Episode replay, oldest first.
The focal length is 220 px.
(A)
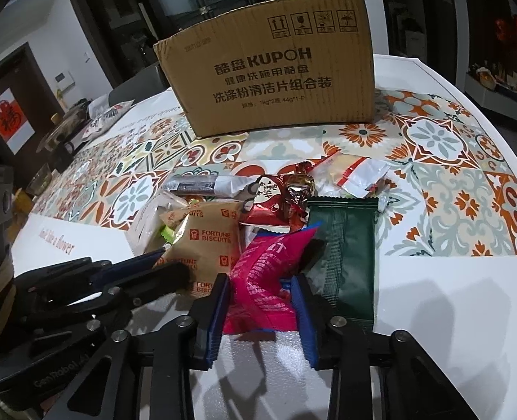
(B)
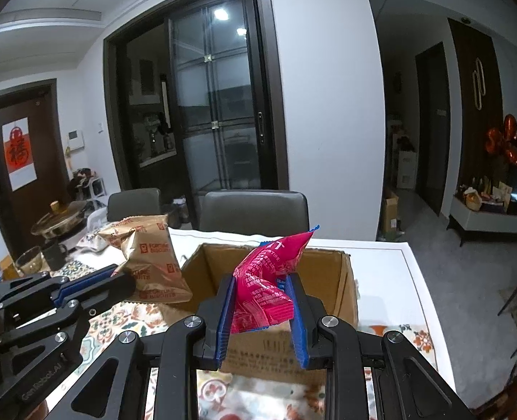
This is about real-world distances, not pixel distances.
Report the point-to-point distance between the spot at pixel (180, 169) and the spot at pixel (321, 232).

46.2 inches

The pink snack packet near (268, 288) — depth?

4.0 inches

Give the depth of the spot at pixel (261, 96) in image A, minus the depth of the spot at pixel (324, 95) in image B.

-34.4 inches

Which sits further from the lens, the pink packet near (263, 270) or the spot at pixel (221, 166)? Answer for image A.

The spot at pixel (221, 166)

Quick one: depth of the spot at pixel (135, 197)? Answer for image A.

10.1 inches

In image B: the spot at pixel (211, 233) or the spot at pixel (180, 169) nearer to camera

The spot at pixel (211, 233)

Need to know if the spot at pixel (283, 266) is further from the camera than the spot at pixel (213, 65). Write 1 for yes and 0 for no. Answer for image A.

0

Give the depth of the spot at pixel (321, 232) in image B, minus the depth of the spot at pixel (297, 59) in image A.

50.2 inches

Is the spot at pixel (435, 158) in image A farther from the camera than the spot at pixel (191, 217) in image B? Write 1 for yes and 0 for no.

0

